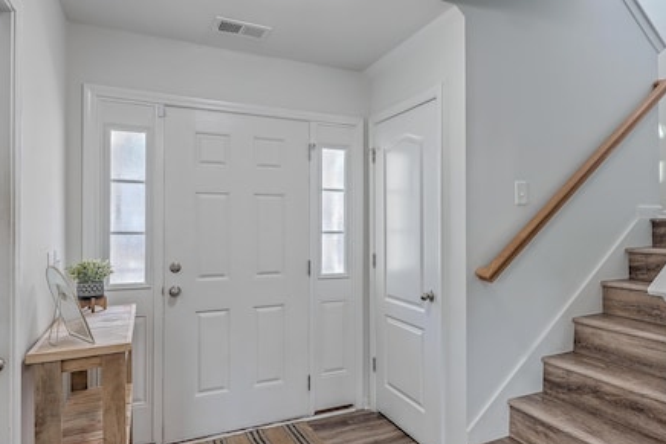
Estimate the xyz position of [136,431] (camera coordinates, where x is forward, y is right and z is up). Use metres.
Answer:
(2.63, -1.11, -1.19)

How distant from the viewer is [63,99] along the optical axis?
2.43 m

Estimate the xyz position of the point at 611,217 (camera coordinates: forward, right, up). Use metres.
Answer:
(2.61, 1.70, 0.03)

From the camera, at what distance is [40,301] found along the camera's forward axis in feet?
6.01

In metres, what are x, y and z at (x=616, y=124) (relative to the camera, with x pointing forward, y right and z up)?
(2.63, 1.74, 0.60)

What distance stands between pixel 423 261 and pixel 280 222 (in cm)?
99

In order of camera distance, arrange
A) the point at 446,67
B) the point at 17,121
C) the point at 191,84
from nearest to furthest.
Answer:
the point at 17,121
the point at 446,67
the point at 191,84

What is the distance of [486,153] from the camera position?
2262 mm

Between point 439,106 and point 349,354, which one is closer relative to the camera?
point 439,106

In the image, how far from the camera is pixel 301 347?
3.03 meters

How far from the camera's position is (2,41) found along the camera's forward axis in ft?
4.91

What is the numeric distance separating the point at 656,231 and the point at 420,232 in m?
1.57

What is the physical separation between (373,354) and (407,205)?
1121 millimetres

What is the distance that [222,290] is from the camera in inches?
112

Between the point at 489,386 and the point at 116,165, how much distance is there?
237 cm

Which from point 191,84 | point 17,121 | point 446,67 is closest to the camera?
point 17,121

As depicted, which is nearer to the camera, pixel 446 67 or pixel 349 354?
pixel 446 67

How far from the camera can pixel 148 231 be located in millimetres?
2696

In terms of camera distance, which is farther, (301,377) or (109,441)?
(301,377)

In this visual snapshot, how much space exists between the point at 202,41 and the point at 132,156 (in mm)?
804

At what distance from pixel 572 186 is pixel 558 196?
95mm

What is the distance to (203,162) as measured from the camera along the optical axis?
2.81 metres

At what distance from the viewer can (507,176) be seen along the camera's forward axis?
2.31m
